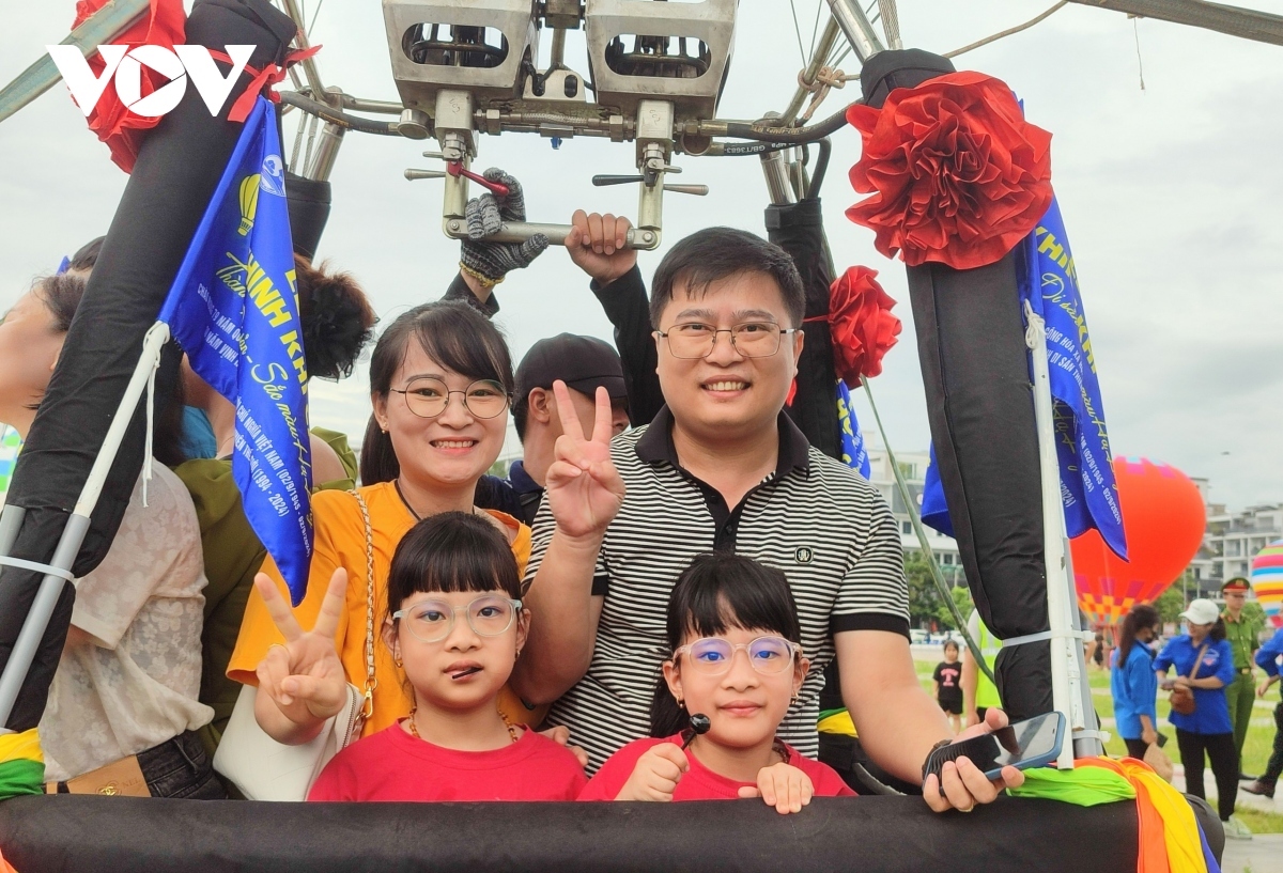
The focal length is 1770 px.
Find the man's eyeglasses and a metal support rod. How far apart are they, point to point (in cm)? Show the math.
Man's eyeglasses: at (739, 339), depth ≈ 181.0 cm
Metal support rod: at (547, 231), depth ≈ 213.8 cm
Gap across the image ≈ 25.9 cm
Depth gap = 213.8 − 181.0 = 32.8 cm
Distance = √(gap across the image² + depth gap²) = √(25.9² + 32.8²) = 41.8 cm
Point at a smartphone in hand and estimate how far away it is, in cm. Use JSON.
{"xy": [1007, 746], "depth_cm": 153.4}
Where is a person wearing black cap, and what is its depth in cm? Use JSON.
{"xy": [544, 417], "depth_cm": 259.2}
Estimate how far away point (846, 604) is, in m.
1.81
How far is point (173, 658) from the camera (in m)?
1.81
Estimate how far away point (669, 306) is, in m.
1.85
